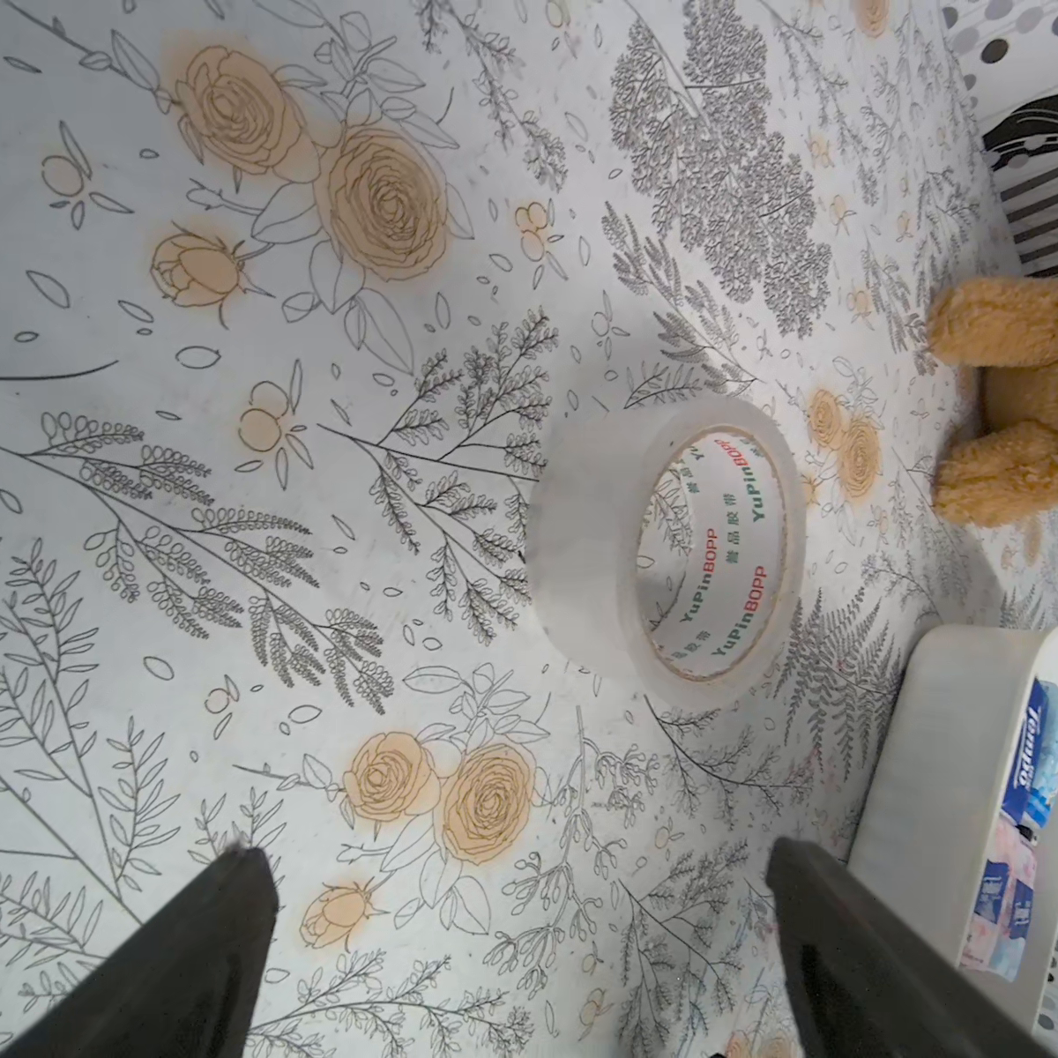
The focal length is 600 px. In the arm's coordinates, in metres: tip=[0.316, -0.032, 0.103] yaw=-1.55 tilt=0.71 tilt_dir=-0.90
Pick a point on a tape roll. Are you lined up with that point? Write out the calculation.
Tape roll: at (702, 526)
Where the gripper would land if lowered straight down: (324, 700)
Offset right in the picture ≈ 0.157 m
Offset up in the picture ≈ 0.043 m
Picture right, in the arm's axes = (cos(yaw), sin(yaw)) = (cos(-1.55), sin(-1.55)) = (0.021, -1.000)
Picture up, in the arm's axes = (-sin(yaw), cos(yaw)) = (1.000, 0.021)
Move = offset right × picture right + offset up × picture up = 0.157 × (0.021, -1.000) + 0.043 × (1.000, 0.021) = (0.046, -0.156) m
New position = tip + move = (0.316, -0.032) + (0.046, -0.156) = (0.362, -0.188) m
Distance to move = √(0.046² + (-0.156)²) = 0.163 m
Lined up (within 0.02 m)? 0.163 ≥ 0.02, so no
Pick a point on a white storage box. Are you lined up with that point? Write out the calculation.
White storage box: at (931, 809)
Where the gripper would land if lowered straight down: (324, 700)
Offset right in the picture ≈ 0.316 m
Offset up in the picture ≈ -0.106 m
Picture right, in the arm's axes = (cos(yaw), sin(yaw)) = (cos(-1.55), sin(-1.55)) = (0.021, -1.000)
Picture up, in the arm's axes = (-sin(yaw), cos(yaw)) = (1.000, 0.021)
Move = offset right × picture right + offset up × picture up = 0.316 × (0.021, -1.000) + (-0.106) × (1.000, 0.021) = (-0.099, -0.318) m
New position = tip + move = (0.316, -0.032) + (-0.099, -0.318) = (0.217, -0.350) m
Distance to move = √((-0.099)² + (-0.318)²) = 0.333 m
Lined up (within 0.02 m)? 0.333 ≥ 0.02, so no
